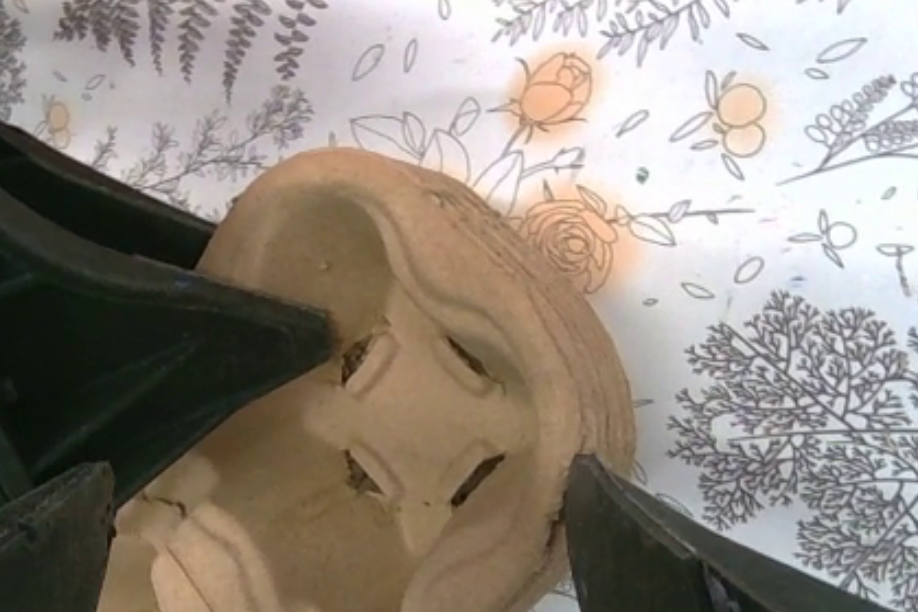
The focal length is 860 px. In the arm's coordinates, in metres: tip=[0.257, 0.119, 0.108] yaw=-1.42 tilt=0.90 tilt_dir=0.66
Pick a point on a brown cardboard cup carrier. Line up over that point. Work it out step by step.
Brown cardboard cup carrier: at (360, 531)
Spot straight below the gripper: (487, 422)
Offset right in the picture: about -0.032 m
Offset up in the picture: about -0.031 m
Picture right, in the arm's axes = (cos(yaw), sin(yaw)) = (cos(-1.42), sin(-1.42)) = (0.150, -0.989)
Picture up, in the arm's axes = (-sin(yaw), cos(yaw)) = (0.989, 0.150)
Move = offset right * picture right + offset up * picture up = -0.032 * (0.150, -0.989) + (-0.031) * (0.989, 0.150) = (-0.035, 0.027) m
Goal = tip + move = (0.257, 0.119) + (-0.035, 0.027) = (0.222, 0.146) m
Distance to move = sqrt((-0.035)^2 + 0.027^2) = 0.044 m
Lined up before the move (within 0.02 m)? 0.044 >= 0.02, so no
